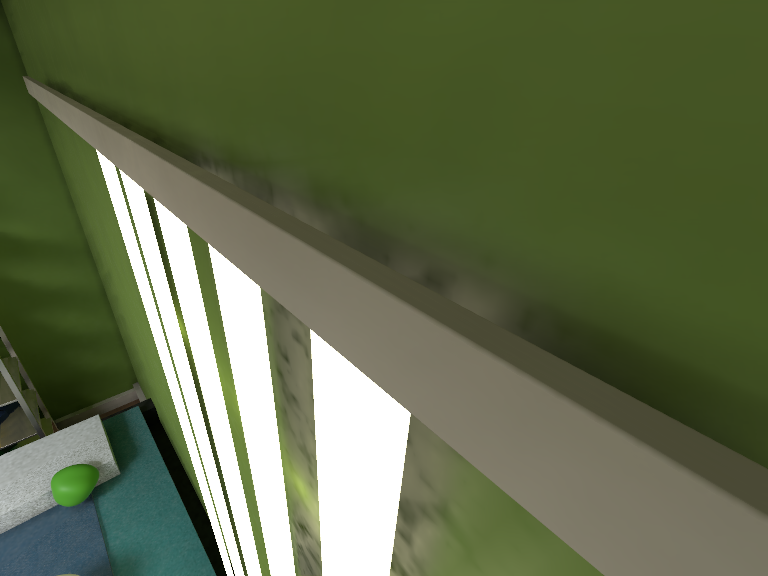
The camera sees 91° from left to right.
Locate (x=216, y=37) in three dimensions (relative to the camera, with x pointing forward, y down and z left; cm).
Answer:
(34.1, -22.7, 15.2)

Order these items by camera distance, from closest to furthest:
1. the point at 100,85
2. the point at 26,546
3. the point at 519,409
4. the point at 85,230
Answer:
the point at 519,409
the point at 100,85
the point at 26,546
the point at 85,230

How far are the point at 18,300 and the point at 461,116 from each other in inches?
123.13

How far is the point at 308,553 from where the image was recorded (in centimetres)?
65.9

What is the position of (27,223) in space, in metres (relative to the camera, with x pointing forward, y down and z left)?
(2.196, -0.378, 2.087)

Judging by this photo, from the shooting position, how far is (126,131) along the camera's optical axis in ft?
1.644

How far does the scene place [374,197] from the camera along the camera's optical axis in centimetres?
24.8

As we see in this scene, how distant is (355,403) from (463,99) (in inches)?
7.22

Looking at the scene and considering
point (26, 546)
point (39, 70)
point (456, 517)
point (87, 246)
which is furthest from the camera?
point (87, 246)

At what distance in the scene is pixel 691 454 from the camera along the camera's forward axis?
0.104m

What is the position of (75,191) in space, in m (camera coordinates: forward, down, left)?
(1.955, -0.503, 1.608)

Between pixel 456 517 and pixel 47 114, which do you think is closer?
pixel 456 517

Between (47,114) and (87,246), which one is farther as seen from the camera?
(87,246)

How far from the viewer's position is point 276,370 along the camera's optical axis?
49.3 cm

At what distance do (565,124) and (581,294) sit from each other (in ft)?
0.235

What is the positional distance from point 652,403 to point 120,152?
2.092 ft

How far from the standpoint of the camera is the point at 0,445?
207.6cm

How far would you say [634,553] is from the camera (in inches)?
4.64

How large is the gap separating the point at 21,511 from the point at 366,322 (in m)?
2.453

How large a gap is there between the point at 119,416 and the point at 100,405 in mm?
741

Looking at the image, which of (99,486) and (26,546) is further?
(99,486)

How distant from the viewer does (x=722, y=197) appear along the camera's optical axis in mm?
122

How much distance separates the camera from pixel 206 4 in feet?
1.102
